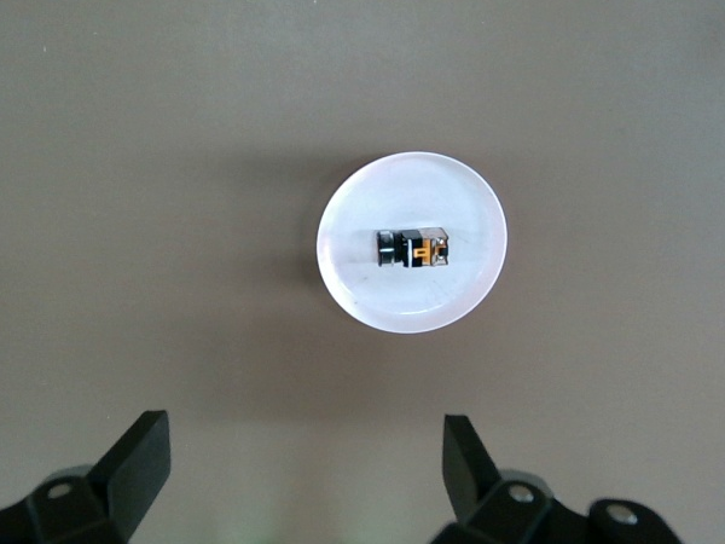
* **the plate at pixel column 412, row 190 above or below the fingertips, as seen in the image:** above
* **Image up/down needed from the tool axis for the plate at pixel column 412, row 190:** up
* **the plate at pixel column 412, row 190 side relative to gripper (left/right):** right
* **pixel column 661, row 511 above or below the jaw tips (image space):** below
